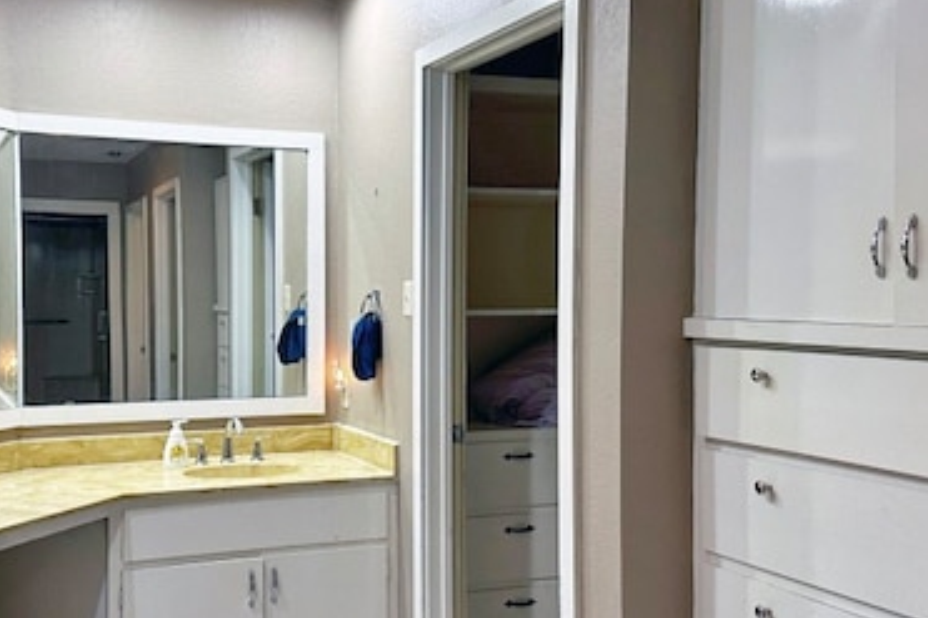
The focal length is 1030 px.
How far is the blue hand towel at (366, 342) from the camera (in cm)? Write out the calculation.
Edge pixels: (366, 312), (366, 382)
Real size ~ 22.3 cm
Size in pixels = 382 - 312 = 70 px
Depth = focal length * real size / size in pixels = 1030 * 22.3 / 70 = 328.1 cm
